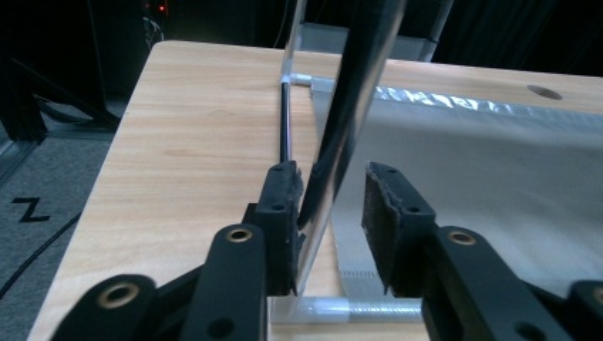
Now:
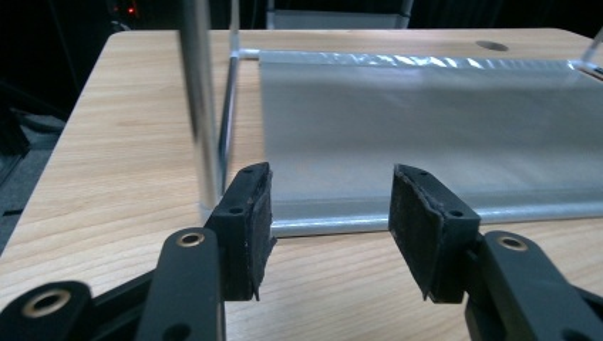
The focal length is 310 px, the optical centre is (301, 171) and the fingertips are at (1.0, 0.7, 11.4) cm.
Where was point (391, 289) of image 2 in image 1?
out of view
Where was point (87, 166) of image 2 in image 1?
[133, 205]
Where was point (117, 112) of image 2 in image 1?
[163, 138]
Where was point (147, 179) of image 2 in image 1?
[199, 229]
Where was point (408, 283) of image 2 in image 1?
out of view
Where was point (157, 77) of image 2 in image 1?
[204, 98]
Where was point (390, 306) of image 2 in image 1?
out of view
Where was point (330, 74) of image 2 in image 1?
[386, 112]
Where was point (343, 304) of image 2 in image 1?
out of view
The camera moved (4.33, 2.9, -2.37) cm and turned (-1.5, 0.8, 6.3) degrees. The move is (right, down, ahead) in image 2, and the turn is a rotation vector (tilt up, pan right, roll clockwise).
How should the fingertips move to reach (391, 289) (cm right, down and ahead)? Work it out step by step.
In image 1: out of view, so can't triangulate
Depth: about 15.3 cm
Right of the camera = (x - centre x) * depth / focal length = (391 - 301) * 15.3 / 310 = 4.4 cm
Down from the camera = (y - centre y) * depth / focal length = (289 - 171) * 15.3 / 310 = 5.8 cm
Offset = (right, down, depth) - fingertips = (4.4, 5.8, 15.3) - (1.0, 0.7, 11.4) = (3.4, 5.1, 3.9) cm
If I closed now, would that point be between the fingertips? no
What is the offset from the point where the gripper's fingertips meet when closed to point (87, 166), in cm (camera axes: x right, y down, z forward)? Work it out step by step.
In image 1: (133, 205)
Lens distortion: small
Corrected for the turn = (133, 205) rotated by (1.5, -0.8, -6.3) degrees = (132, 216)
Shift in y = 216 - 166 = 50 px
Pixels from centre = 216 - 171 = 45 px
Depth = (focal length * move down - pixels from centre * move ahead) / shift = (310 * 2.9 - 45 * (-2.37)) / 50 = (899 - (-106.65)) / 50 = 1005.65 / 50 = 20.1 cm
Right of the camera: about -14.0 cm
Down from the camera: about -0.3 cm
Offset = (right, down, depth) - fingertips = (-14.0, -0.3, 20.1) - (1.0, 0.7, 11.4) = (-15.0, -1.0, 8.7) cm
If I closed now, would that point be between the fingertips? no
